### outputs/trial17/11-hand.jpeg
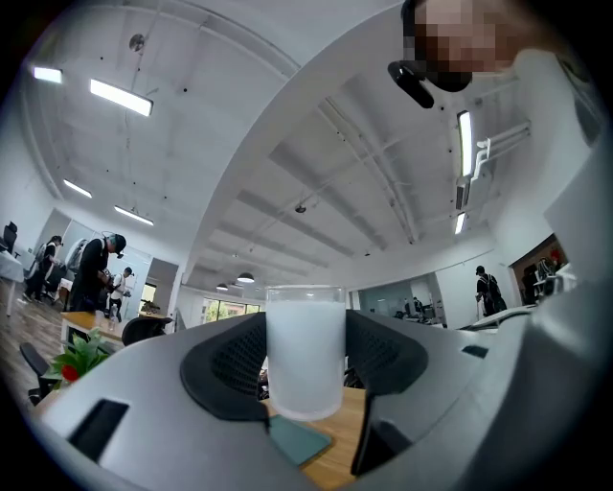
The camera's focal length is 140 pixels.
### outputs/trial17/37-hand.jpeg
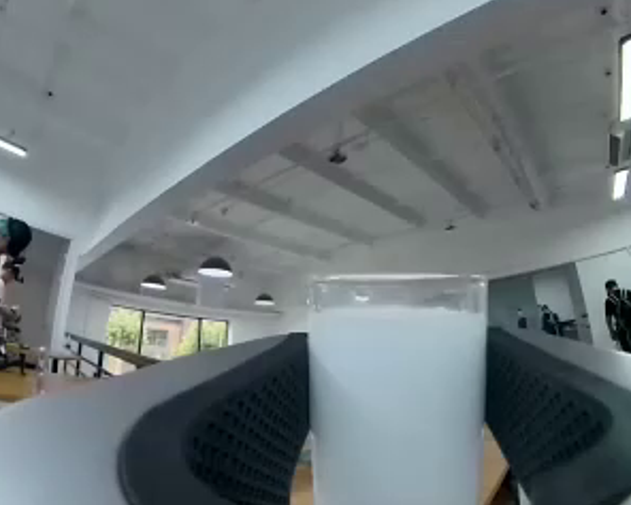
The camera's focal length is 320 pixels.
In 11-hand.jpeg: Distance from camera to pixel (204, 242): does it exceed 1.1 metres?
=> Yes.
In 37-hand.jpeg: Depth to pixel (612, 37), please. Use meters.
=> Roughly 1.69 metres.
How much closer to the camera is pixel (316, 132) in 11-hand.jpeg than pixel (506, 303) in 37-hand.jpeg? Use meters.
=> 4.62 metres.
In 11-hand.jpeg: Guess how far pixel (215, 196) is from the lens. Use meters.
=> Roughly 1.24 metres.
